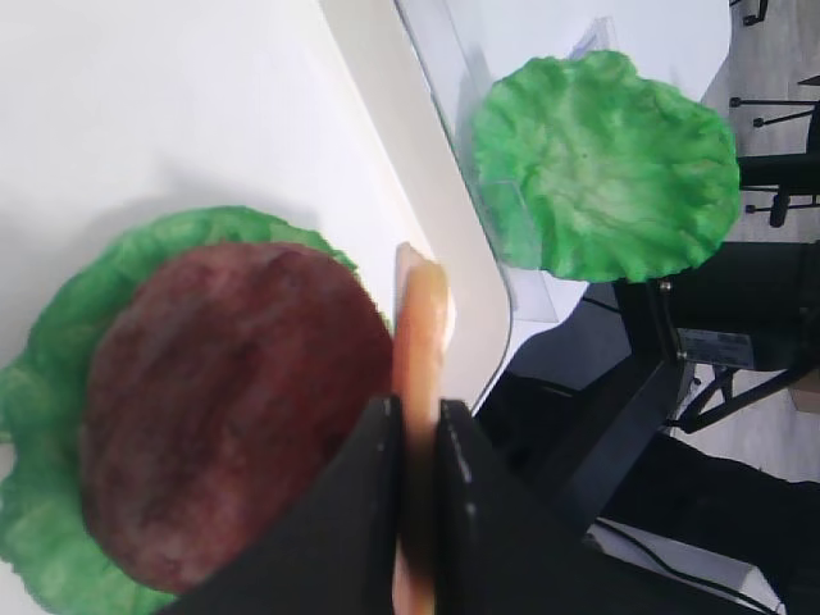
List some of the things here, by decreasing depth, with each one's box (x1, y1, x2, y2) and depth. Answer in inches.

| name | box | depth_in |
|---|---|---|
| green leaf-shaped plate | [473, 51, 739, 282] | 10.8 |
| dark red round object | [81, 243, 392, 593] | 5.8 |
| green leaf-shaped plate | [0, 206, 355, 615] | 5.6 |

